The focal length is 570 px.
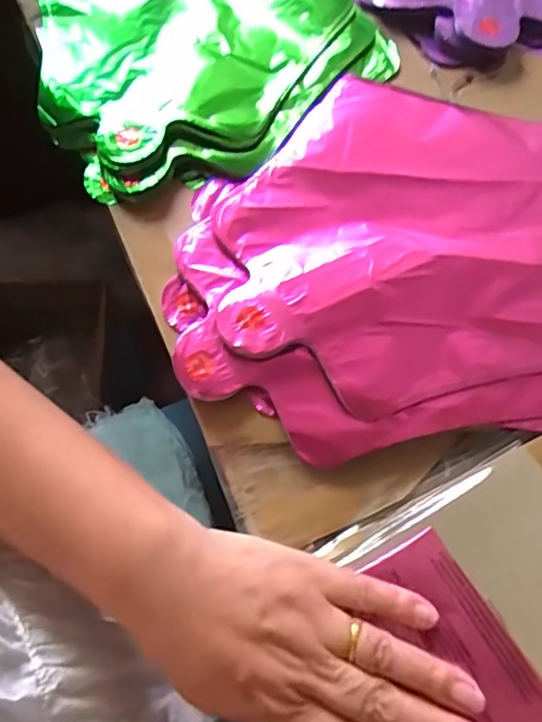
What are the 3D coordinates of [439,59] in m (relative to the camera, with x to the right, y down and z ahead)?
(0.124, -0.224, 0.419)

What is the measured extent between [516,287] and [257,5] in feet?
0.960

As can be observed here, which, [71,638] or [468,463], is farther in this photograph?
[468,463]

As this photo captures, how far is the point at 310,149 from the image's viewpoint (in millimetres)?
376

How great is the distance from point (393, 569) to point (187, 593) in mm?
104

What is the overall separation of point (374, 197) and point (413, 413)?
0.141 meters

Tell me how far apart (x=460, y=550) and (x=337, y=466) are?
0.071 m

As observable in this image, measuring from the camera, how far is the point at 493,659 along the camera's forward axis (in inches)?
10.62

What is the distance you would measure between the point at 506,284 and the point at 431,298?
1.82 inches

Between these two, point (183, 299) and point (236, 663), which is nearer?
point (236, 663)

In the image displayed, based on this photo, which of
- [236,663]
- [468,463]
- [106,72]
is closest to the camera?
[236,663]

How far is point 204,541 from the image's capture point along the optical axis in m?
0.274

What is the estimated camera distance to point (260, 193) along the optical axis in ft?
1.173

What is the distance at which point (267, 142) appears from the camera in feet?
1.242

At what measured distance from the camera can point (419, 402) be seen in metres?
0.312

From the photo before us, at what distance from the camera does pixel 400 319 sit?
1.073 ft

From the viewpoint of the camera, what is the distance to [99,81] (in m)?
0.396

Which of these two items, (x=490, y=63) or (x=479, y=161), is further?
(x=490, y=63)

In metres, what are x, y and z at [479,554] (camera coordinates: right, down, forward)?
(0.102, 0.095, 0.289)

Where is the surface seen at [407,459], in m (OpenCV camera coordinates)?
(0.073, 0.053, 0.315)

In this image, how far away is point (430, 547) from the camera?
29.0cm

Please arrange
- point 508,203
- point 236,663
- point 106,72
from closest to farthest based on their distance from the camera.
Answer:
point 236,663 → point 508,203 → point 106,72

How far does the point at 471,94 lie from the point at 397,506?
0.974 ft
